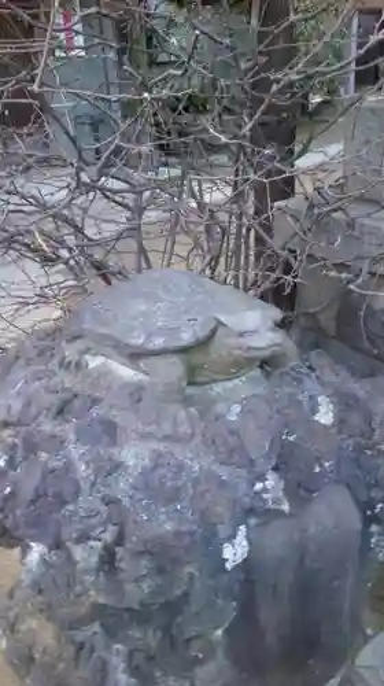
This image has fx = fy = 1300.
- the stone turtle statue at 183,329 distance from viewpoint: 2.32 meters
